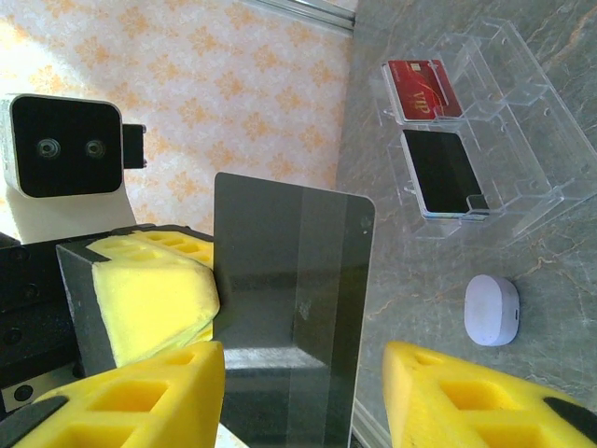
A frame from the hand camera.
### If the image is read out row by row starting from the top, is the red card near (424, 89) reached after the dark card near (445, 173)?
no

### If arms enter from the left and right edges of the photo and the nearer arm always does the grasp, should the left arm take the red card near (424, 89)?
no

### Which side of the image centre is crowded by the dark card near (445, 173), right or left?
right

